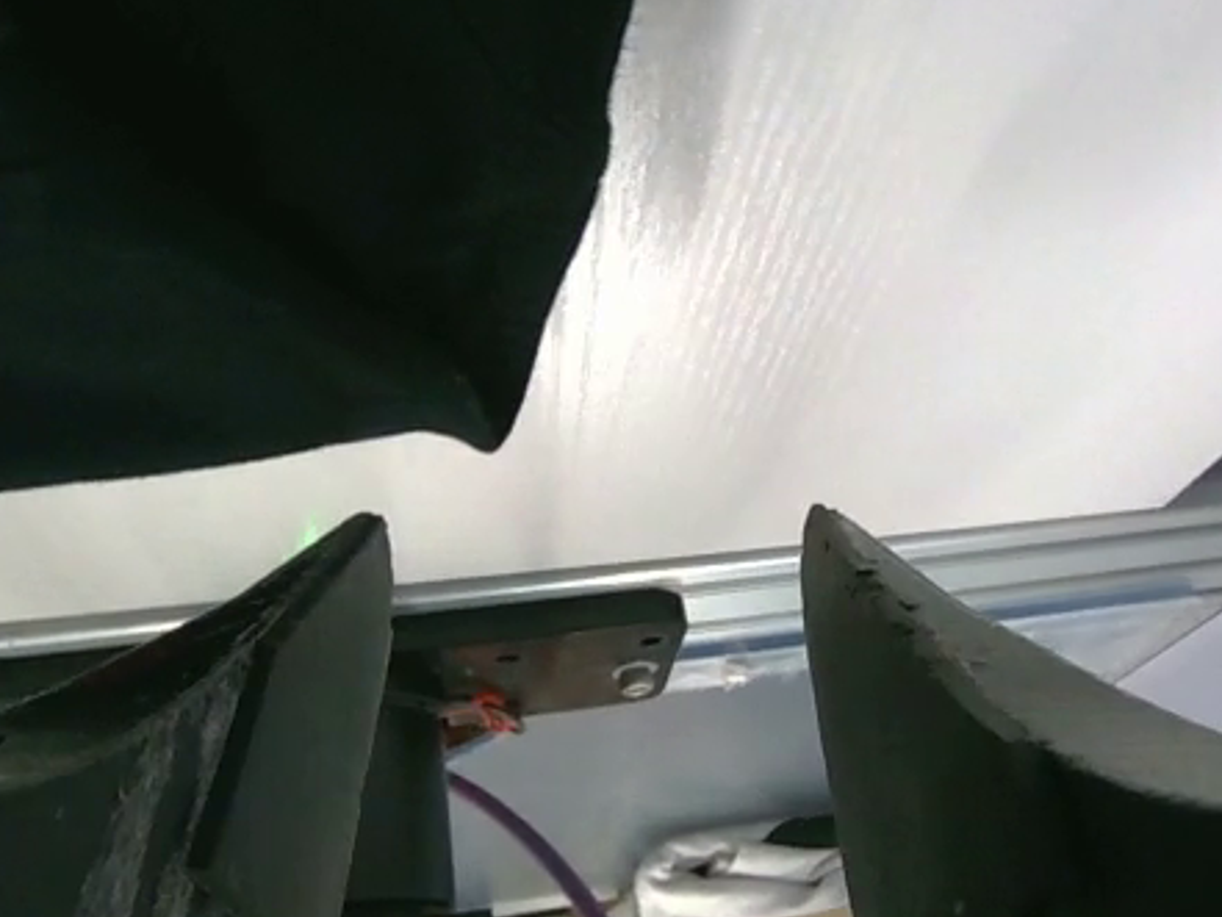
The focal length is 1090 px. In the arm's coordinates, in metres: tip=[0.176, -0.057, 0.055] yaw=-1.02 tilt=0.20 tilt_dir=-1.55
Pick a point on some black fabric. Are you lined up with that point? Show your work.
Black fabric: at (178, 45)
Where the gripper would land: (555, 290)
Gap right in the image ≈ -0.043 m
Gap up in the image ≈ 0.051 m
Image right, in the arm's axes = (cos(yaw), sin(yaw)) = (cos(-1.02), sin(-1.02)) = (0.523, -0.852)
Image up, in the arm's axes = (-sin(yaw), cos(yaw)) = (0.852, 0.523)
Move = gap right · image right + gap up · image up = -0.043 · (0.523, -0.852) + 0.051 · (0.852, 0.523) = (0.021, 0.063) m
Target = tip + move = (0.176, -0.057) + (0.021, 0.063) = (0.197, 0.006) m
Length of the move = √(0.021² + 0.063²) = 0.066 m
Lined up (within 0.02 m)? 0.066 ≥ 0.02, so no
